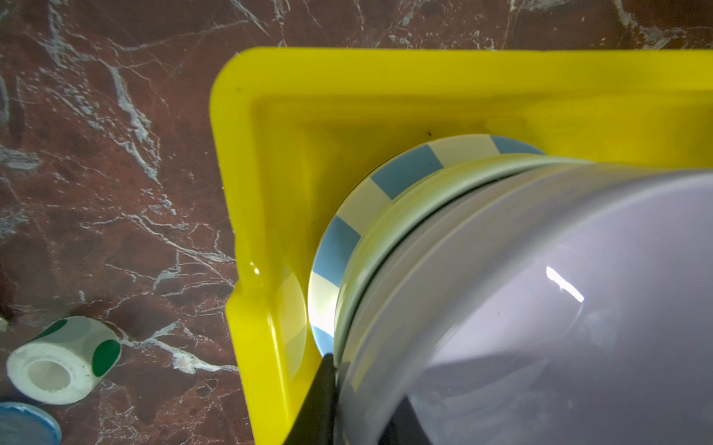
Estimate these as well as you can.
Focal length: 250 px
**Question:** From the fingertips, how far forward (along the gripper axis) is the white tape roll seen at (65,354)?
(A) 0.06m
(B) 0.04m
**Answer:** A

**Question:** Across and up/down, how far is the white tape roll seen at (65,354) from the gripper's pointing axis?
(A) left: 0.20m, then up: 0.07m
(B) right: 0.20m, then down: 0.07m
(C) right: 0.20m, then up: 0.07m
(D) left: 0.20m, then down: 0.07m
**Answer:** D

